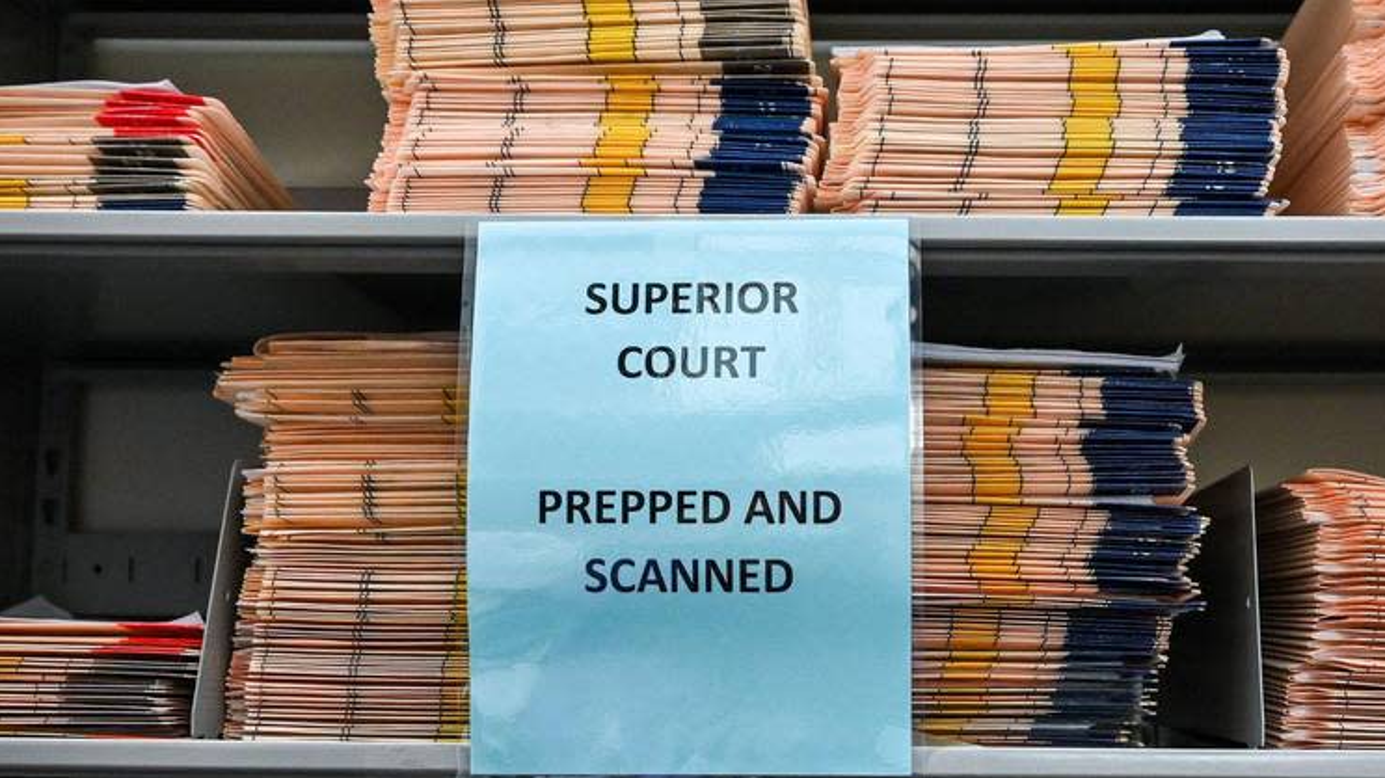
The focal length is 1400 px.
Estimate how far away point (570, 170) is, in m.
0.739
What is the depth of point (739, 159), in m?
0.739
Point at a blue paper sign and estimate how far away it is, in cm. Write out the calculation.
Location: (693, 497)
Edges: (684, 773), (697, 222)
Apparent span = √((697 − 684)² + (773 − 222)²) = 551 px
Actual span ≈ 26.1 cm
Distance = focal length × actual span ÷ apparent span = 1400 × 26.1 ÷ 551 = 66.3 cm
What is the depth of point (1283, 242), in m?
0.695
